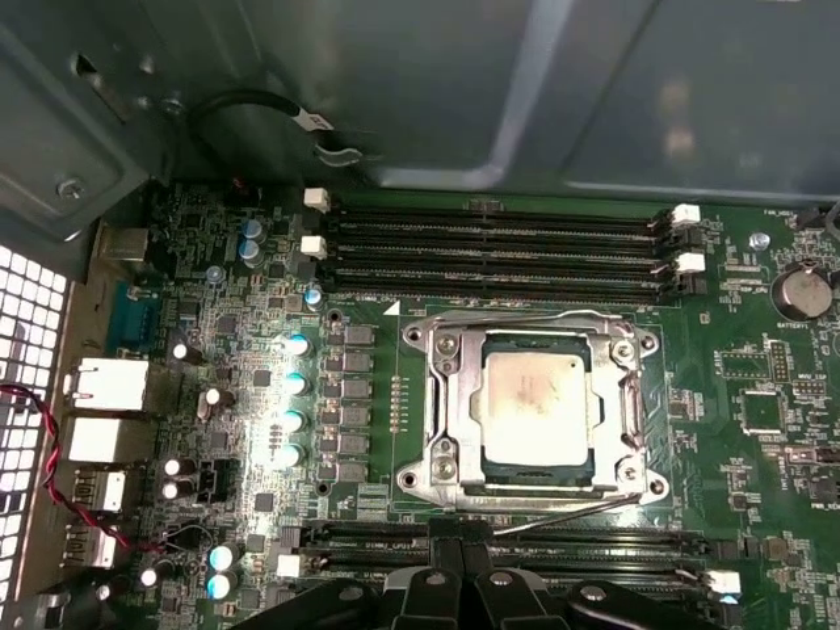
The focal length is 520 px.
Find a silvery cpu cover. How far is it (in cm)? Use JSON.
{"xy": [452, 394], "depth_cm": 19.7}
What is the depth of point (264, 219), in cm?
21.8
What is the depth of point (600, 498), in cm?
19.3
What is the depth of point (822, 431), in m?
0.203
